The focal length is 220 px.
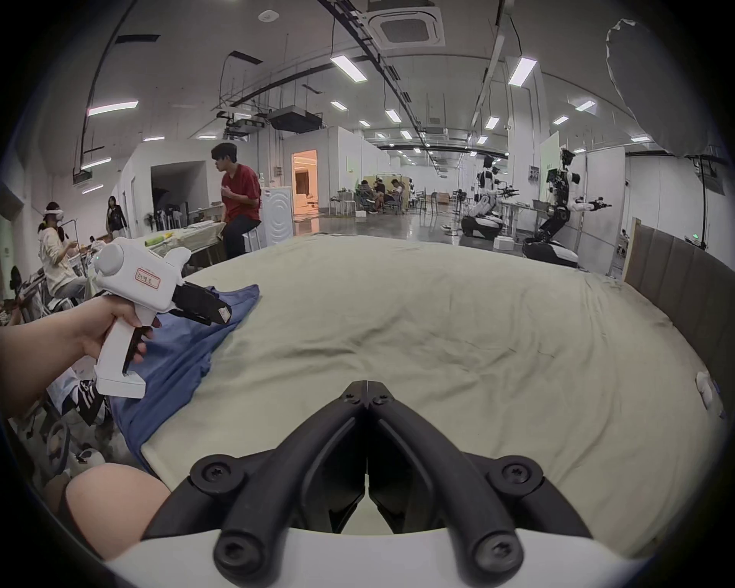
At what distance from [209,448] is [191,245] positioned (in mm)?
1580

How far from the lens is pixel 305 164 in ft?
22.823

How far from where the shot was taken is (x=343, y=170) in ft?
21.691

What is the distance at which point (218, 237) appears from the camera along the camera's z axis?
1399mm

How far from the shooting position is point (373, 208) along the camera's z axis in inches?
255.20

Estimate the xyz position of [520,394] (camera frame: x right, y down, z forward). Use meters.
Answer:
(0.199, 0.130, 0.220)

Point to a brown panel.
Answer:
[675, 287]

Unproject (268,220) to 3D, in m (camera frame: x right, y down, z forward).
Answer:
(-1.230, -0.924, 2.436)

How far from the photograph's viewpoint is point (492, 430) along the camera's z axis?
183 mm

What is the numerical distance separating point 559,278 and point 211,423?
1040mm

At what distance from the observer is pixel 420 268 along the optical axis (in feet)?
2.160

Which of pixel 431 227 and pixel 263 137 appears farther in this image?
pixel 263 137

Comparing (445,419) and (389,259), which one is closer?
(445,419)

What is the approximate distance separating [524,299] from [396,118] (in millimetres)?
8402

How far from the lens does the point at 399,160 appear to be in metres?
6.981

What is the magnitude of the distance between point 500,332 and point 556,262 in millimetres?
2376

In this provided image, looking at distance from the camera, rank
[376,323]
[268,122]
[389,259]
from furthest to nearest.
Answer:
[268,122], [389,259], [376,323]

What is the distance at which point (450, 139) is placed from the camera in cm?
646.3
